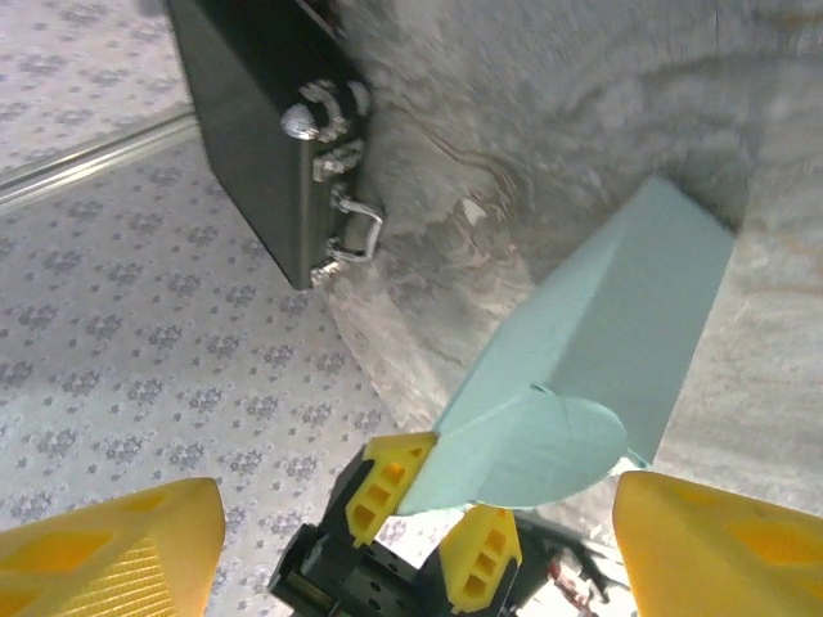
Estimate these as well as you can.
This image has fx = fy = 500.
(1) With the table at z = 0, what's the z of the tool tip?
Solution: around 16.2 cm
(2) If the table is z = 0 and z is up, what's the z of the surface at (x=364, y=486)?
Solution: around 15.4 cm
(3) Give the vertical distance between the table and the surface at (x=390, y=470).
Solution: around 13.9 cm
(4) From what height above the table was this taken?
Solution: around 17.8 cm
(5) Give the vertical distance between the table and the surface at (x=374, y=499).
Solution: around 15.3 cm
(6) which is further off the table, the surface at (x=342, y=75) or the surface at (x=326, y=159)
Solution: the surface at (x=326, y=159)
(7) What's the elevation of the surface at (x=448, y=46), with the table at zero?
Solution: around 0.0 cm
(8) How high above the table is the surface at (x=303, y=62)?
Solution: around 3.3 cm
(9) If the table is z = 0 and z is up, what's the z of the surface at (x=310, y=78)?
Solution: around 3.7 cm
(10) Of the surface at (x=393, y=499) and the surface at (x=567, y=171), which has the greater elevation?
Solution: the surface at (x=393, y=499)
